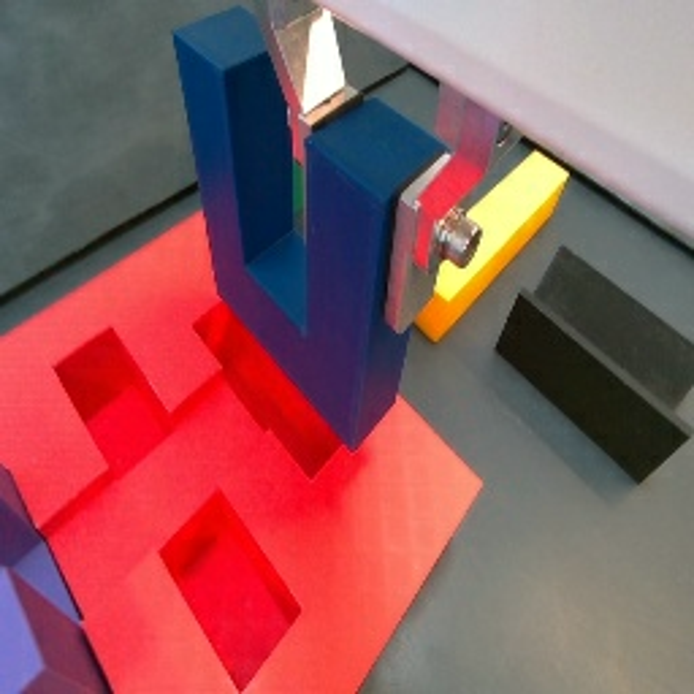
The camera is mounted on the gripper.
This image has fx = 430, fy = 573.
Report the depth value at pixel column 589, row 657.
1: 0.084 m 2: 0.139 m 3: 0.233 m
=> 3
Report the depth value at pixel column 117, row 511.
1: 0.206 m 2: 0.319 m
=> 1
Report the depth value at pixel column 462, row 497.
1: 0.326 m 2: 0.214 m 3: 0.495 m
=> 2
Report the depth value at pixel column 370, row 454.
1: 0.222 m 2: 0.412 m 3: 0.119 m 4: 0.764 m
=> 1
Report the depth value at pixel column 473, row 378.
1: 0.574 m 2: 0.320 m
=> 2
